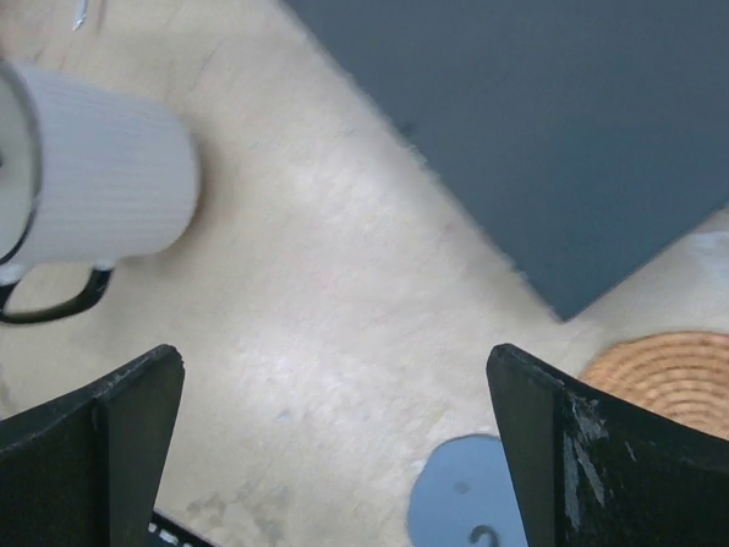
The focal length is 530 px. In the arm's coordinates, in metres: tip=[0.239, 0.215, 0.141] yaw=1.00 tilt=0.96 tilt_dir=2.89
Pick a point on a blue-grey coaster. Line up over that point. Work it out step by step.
Blue-grey coaster: at (465, 526)
Spot straight below the gripper: (441, 329)
Error right in the picture ≈ 0.012 m
Error up in the picture ≈ -0.100 m
Picture right, in the arm's axes = (cos(yaw), sin(yaw)) = (cos(1.00), sin(1.00)) = (0.540, 0.841)
Picture up, in the arm's axes = (-sin(yaw), cos(yaw)) = (-0.841, 0.540)
Move = error right · picture right + error up · picture up = 0.012 · (0.540, 0.841) + (-0.100) · (-0.841, 0.540) = (0.091, -0.044) m
Target = tip + move = (0.239, 0.215) + (0.091, -0.044) = (0.330, 0.171) m
Length of the move = √(0.091² + (-0.044)²) = 0.101 m
Lined up before the move (within 0.02 m)? 0.101 ≥ 0.02, so no
